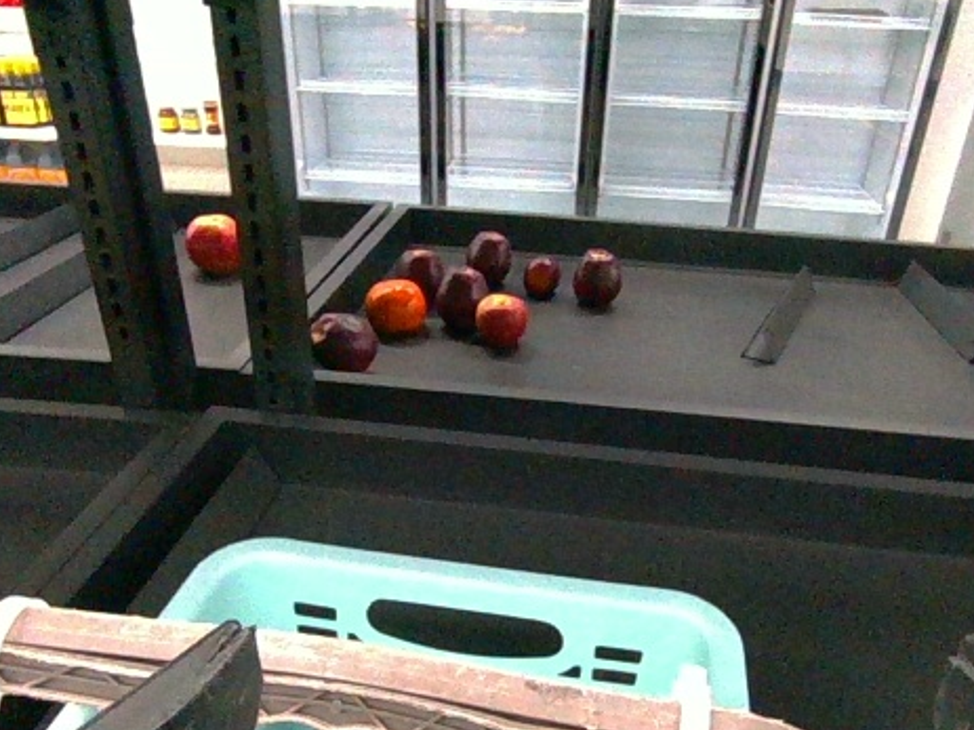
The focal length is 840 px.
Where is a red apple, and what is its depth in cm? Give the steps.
Pixel: (501, 314)
Opposite edges: (495, 347), (506, 296)
Span in pixels = sqrt((506 - 495)^2 + (347 - 296)^2) = 52 px
Physical span: about 7.4 cm
Depth = focal length * physical span / span in pixels = 840 * 7.4 / 52 = 119.5 cm
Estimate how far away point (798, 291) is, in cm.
140.0
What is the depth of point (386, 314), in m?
1.236
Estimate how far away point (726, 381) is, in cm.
113.4
